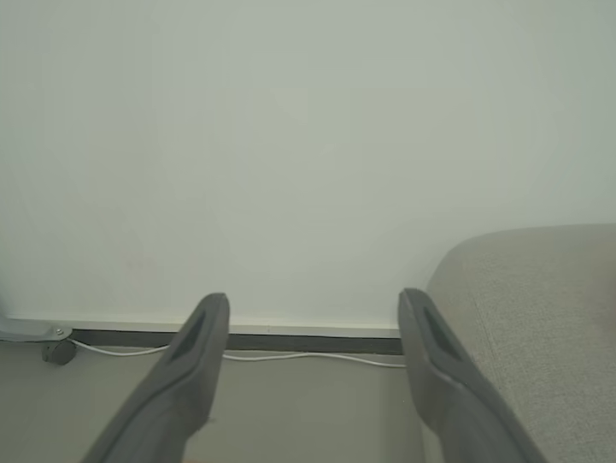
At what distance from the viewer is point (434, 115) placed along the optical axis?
0.662m

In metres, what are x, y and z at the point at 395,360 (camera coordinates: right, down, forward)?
(0.180, 0.268, 0.858)

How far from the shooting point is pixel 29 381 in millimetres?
876

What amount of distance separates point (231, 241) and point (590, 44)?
64.6 centimetres

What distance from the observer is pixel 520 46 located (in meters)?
0.605

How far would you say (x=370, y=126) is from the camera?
2.246 ft

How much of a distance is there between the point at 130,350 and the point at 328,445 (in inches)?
20.79

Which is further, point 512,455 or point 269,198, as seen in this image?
point 269,198

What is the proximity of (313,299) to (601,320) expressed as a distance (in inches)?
22.14

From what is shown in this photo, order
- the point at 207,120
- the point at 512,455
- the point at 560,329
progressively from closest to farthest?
1. the point at 512,455
2. the point at 560,329
3. the point at 207,120

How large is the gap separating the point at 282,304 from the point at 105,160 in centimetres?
43.1

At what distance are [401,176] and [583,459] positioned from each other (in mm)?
521

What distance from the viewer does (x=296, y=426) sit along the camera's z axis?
0.722 metres

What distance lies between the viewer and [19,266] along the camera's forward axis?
2.993 ft

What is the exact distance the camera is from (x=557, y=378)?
31.0 centimetres

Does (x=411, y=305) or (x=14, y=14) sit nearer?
(x=411, y=305)

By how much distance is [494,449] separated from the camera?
0.065 metres

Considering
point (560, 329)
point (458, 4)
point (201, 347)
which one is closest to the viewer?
point (201, 347)

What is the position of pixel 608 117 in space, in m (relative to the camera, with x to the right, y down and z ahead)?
(0.442, -0.168, 0.626)

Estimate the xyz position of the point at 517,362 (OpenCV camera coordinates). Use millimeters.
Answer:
(173, 108, 341)

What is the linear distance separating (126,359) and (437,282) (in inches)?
28.23

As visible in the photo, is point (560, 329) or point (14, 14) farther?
point (14, 14)

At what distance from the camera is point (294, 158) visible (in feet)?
2.381
